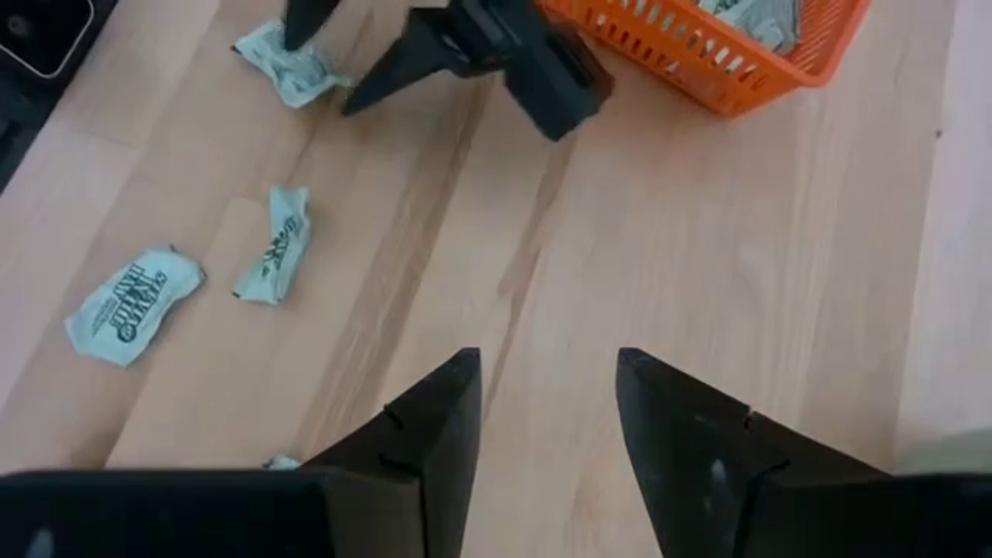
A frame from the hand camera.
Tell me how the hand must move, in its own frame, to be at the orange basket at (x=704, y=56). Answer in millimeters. 81 millimeters right, 73 millimeters up, 149 millimeters forward
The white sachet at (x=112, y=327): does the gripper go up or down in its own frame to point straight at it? down
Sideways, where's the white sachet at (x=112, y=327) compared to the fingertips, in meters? 0.173 meters left
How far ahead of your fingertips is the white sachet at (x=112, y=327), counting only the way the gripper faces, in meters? approximately 0.092 meters
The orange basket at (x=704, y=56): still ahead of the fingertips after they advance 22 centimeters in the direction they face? no
